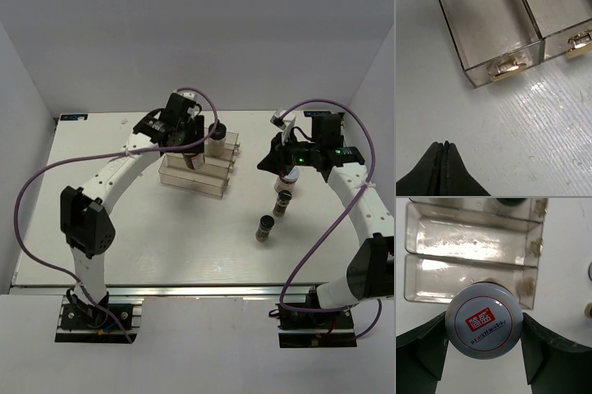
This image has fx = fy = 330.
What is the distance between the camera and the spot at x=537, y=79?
0.373 meters.
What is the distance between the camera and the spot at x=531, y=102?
0.368 meters.
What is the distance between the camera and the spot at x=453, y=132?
0.369 meters.
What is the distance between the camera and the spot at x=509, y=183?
0.350 meters.
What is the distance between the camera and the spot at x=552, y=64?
0.376 meters.
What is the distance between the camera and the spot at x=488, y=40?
0.390 meters.
